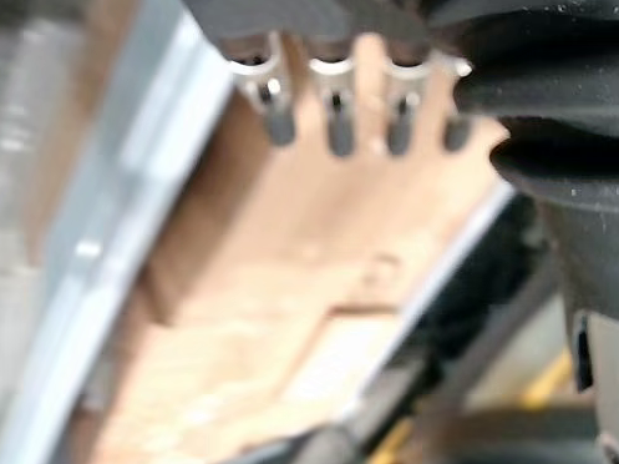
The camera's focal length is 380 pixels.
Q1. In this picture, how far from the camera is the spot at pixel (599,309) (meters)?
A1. 0.063 m.

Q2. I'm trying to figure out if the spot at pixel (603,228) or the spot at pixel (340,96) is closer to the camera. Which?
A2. The spot at pixel (603,228).

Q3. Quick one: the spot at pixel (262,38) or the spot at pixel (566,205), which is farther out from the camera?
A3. The spot at pixel (262,38).

